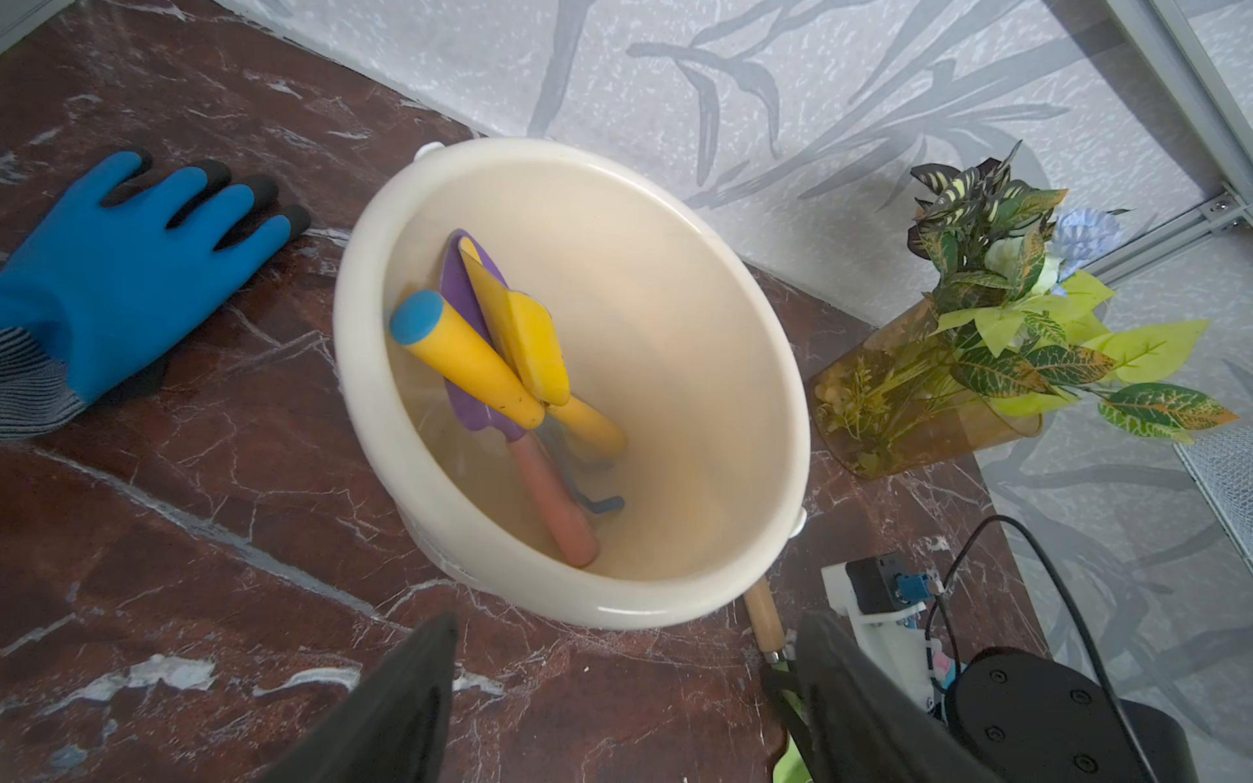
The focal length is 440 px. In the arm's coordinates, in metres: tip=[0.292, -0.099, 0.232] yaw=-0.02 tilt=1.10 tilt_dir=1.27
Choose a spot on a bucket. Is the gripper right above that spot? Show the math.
Bucket: at (676, 352)
Going straight down, the gripper lands at: (444, 666)
Gap right in the picture ~ 0.098 m
Gap up in the picture ~ 0.173 m
Picture right, in the arm's axes = (cos(yaw), sin(yaw)) = (cos(-0.02), sin(-0.02)) = (1.000, -0.020)
Picture up, in the arm's axes = (-sin(yaw), cos(yaw)) = (0.020, 1.000)
Move = gap right * picture right + gap up * picture up = 0.098 * (1.000, -0.020) + 0.173 * (0.020, 1.000) = (0.101, 0.171) m
Goal = tip + move = (0.292, -0.099) + (0.101, 0.171) = (0.393, 0.072) m
Length of the move = sqrt(0.101**2 + 0.171**2) = 0.199 m
Lined up (within 0.02 m)? 0.199 >= 0.02, so no
